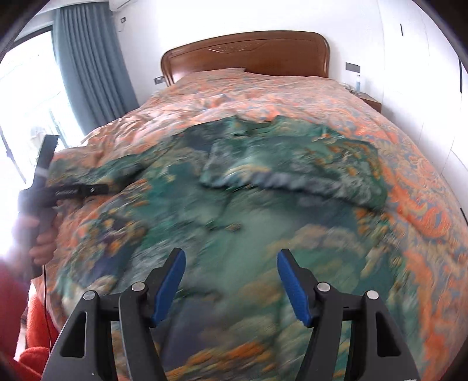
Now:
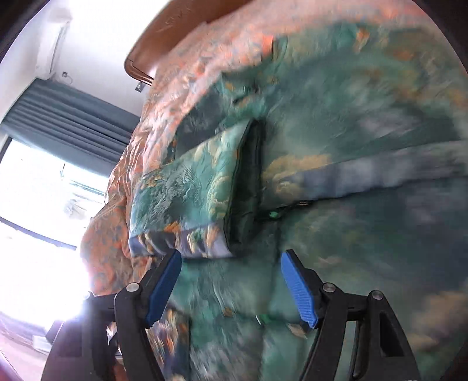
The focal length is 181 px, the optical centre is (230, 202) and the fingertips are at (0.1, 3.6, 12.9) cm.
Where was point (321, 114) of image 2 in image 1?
[276, 156]
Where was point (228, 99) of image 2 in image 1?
[231, 132]
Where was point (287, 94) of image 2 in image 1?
[265, 144]
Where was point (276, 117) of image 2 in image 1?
[254, 149]
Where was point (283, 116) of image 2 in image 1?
[258, 150]
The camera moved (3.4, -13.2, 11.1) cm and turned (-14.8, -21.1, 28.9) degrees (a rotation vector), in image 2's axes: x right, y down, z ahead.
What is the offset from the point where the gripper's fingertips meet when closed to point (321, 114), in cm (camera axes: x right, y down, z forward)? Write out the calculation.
Match in image 1: (276, 156)
Lens distortion: too large to triangulate
Depth by eye ≈ 12.3 cm
Right of the camera ≈ 7.5 cm
Down from the camera ≈ -7.3 cm
From the fingertips = (right, down, depth) - fingertips = (7.5, -7.3, 12.3) - (0.1, 3.6, 12.9) = (7.4, -10.9, -0.6) cm
Is that point where the fingertips would close? no
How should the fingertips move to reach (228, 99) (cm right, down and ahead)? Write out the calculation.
Match in image 1: (231, 132)
Lens distortion: too large to triangulate
Depth by eye ≈ 25.0 cm
Right of the camera ≈ -0.3 cm
Down from the camera ≈ -16.0 cm
From the fingertips = (right, down, depth) - fingertips = (-0.3, -16.0, 25.0) - (0.1, 3.6, 12.9) = (-0.4, -19.6, 12.1) cm
Is that point where the fingertips would close? no
